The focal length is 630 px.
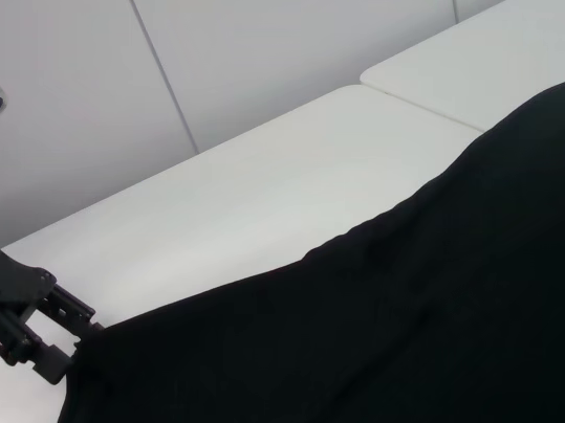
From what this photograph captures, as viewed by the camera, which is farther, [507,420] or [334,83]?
[334,83]

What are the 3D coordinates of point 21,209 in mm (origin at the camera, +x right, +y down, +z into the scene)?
(-300, -2, 751)

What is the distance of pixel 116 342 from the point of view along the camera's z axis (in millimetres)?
491

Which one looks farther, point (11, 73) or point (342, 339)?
point (11, 73)

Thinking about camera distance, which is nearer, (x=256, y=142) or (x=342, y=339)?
(x=342, y=339)

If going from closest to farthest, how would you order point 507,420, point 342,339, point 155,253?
point 507,420 → point 342,339 → point 155,253

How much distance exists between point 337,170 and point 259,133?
0.538 feet

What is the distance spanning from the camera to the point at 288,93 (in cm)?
81.6

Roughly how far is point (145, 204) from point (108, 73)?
0.164 metres

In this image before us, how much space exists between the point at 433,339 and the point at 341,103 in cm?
40.7

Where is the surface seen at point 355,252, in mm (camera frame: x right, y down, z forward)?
(57, 32, 492)

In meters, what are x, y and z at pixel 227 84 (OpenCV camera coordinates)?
(-0.067, -0.157, 0.783)

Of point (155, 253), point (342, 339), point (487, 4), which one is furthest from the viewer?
point (487, 4)

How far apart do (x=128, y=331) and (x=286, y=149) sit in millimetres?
278

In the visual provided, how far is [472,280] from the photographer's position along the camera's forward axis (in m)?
0.428

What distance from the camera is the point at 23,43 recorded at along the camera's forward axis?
68.6 centimetres

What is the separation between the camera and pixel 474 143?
572 millimetres

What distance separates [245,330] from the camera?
460mm

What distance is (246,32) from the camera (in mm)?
765

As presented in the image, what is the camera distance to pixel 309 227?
0.546 meters

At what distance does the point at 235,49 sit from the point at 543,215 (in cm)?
44.3

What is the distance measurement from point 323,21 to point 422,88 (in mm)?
169

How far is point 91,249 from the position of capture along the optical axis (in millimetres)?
635
